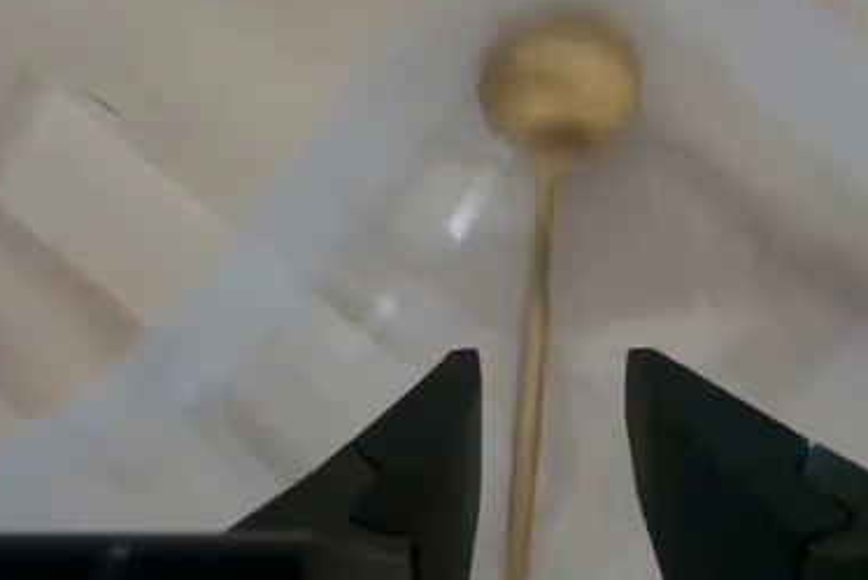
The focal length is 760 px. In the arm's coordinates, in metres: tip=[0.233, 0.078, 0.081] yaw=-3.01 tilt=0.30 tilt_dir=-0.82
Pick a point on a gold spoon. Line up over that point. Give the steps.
Gold spoon: pixel (543, 266)
Going straight down, the gripper lands at: (598, 276)
Error right in the image ≈ -0.015 m
Error up in the image ≈ 0.003 m
Image right, in the arm's axes = (cos(yaw), sin(yaw)) = (cos(-3.01), sin(-3.01)) = (-0.991, -0.131)
Image up, in the arm's axes = (-sin(yaw), cos(yaw)) = (0.131, -0.991)
Move = error right × image right + error up × image up = -0.015 × (-0.991, -0.131) + 0.003 × (0.131, -0.991) = (0.015, -0.001) m
Target = tip + move = (0.233, 0.078) + (0.015, -0.001) = (0.248, 0.077) m
Distance to move = √(0.015² + (-0.001)²) = 0.015 m
Lined up already (within 0.02 m)? 0.015 < 0.02, so yes
